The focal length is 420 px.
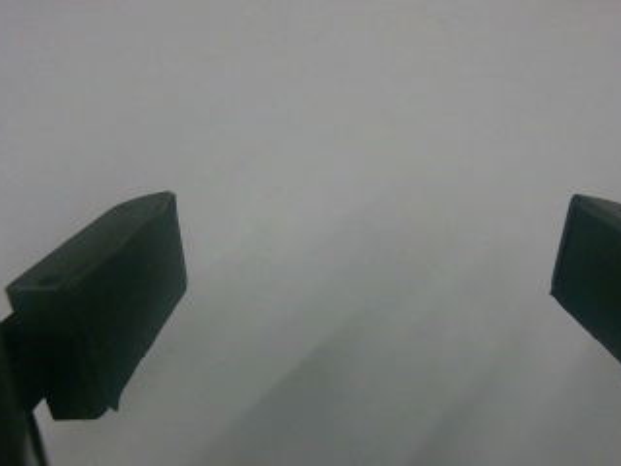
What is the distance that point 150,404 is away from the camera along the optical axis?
14.0 centimetres

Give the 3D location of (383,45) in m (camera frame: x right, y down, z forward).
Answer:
(0.044, -0.112, 0.247)

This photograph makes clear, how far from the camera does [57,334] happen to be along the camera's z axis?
6.4cm

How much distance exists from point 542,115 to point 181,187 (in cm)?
17.6

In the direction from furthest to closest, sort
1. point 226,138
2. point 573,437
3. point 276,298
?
1. point 226,138
2. point 276,298
3. point 573,437

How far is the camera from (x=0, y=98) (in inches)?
10.14

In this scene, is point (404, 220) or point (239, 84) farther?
point (239, 84)

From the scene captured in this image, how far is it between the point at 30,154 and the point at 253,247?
139 mm

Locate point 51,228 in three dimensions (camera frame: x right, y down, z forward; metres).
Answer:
(-0.113, -0.002, 0.191)

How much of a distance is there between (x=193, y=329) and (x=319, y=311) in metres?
0.05

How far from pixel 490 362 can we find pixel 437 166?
0.09 m

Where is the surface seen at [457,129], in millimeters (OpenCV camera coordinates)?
(71, -50, 198)

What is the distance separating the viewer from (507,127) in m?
0.20

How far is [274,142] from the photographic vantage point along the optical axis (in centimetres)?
20.4

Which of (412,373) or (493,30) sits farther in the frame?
(493,30)

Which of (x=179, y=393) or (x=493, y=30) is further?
(x=493, y=30)

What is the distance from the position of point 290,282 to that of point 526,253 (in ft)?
0.29

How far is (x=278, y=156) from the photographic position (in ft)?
0.65

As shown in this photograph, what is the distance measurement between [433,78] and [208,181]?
5.13 inches

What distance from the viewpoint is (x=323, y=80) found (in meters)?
0.23

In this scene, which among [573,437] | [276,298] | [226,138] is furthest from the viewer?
[226,138]

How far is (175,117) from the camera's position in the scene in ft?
0.73

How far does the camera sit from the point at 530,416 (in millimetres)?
117
